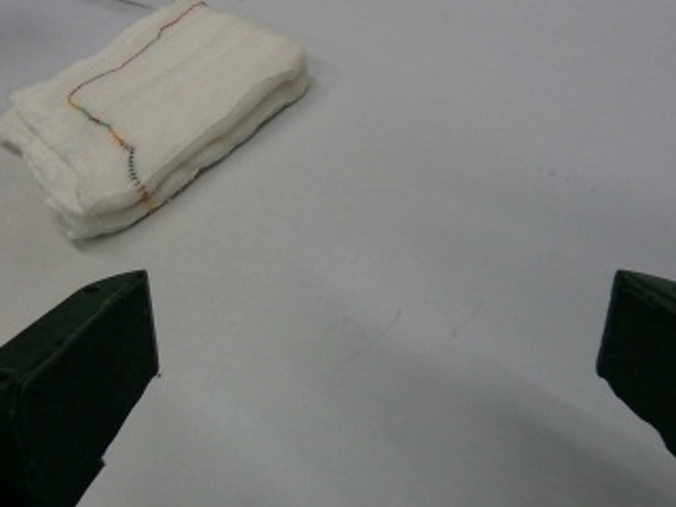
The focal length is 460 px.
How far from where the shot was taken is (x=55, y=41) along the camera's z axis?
1.099 feet

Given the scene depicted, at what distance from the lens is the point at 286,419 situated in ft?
0.435

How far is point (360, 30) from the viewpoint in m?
0.255

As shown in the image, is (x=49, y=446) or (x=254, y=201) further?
(x=254, y=201)

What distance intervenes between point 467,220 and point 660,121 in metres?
0.084

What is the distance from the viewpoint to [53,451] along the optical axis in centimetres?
6.2

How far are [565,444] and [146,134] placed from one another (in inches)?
7.71

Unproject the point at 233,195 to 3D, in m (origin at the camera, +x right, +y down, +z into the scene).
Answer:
(-0.044, -0.025, 0.194)

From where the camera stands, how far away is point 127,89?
232 millimetres

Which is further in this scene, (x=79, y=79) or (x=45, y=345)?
(x=79, y=79)

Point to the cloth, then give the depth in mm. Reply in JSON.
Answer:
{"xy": [151, 113], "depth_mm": 212}

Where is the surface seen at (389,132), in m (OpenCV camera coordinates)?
(0.022, -0.053, 0.199)

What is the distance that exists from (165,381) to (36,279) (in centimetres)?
8.5

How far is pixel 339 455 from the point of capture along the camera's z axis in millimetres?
124

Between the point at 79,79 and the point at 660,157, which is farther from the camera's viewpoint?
the point at 79,79

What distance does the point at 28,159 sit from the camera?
22.1cm

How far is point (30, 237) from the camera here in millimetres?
205

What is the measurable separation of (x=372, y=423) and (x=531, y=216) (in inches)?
3.46
